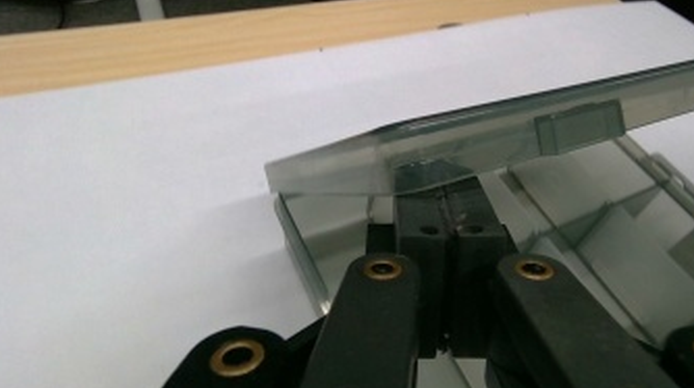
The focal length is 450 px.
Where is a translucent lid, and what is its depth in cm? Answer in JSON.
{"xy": [501, 133], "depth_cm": 8.8}
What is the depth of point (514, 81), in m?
0.344
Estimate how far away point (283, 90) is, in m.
0.298
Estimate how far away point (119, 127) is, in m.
0.255
